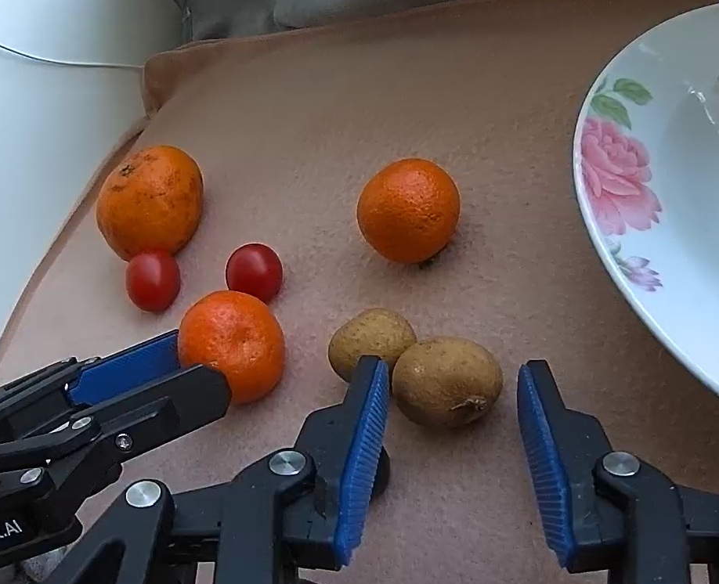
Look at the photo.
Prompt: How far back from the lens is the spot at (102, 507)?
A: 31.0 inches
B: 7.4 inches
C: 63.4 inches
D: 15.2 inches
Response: B

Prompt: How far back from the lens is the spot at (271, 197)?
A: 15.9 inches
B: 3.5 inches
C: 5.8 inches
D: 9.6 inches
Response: D

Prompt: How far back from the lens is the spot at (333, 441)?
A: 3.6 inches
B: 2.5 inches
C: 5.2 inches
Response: A

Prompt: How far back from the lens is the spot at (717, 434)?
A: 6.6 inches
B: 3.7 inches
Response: B

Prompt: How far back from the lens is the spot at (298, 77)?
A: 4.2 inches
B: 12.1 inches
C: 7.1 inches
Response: B

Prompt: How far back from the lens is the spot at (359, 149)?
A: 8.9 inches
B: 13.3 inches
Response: A

